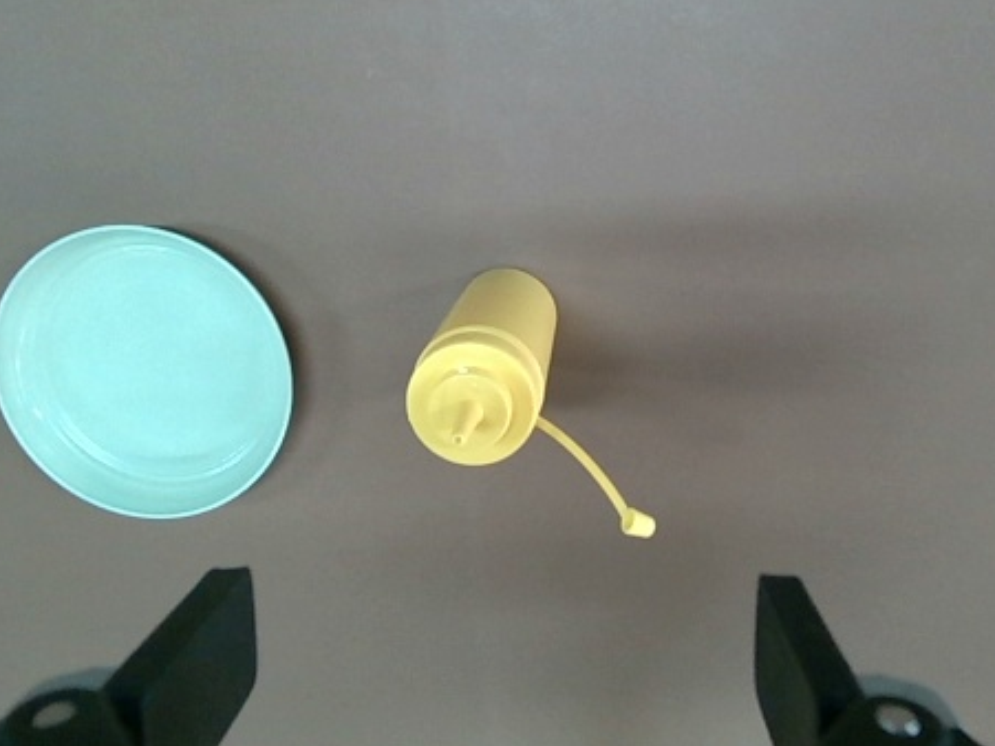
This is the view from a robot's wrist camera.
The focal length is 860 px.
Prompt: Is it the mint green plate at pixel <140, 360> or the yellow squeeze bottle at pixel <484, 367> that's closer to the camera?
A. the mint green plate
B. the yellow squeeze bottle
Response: B

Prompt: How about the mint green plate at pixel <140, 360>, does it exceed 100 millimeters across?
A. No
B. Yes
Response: B

